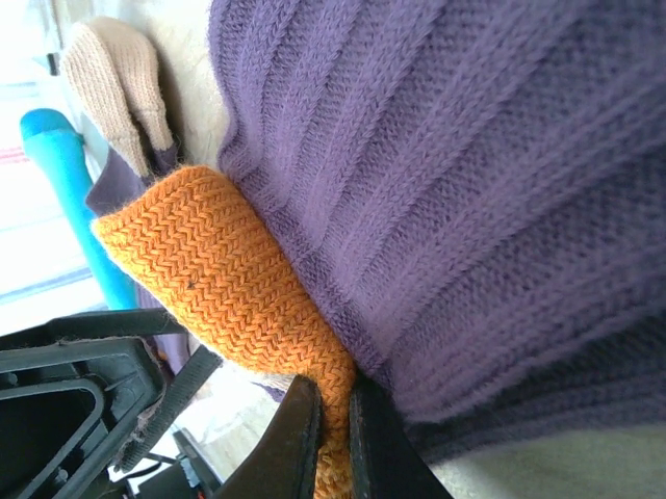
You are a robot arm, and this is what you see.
Input: Depth of the orange cuff near (220, 270) from the viewer? Use meters.
Output: 0.089
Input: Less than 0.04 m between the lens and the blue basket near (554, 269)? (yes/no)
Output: not visible
Input: Tell me how far it is between the surface at (48, 234) and the surface at (263, 26). Use meters.
Output: 0.766
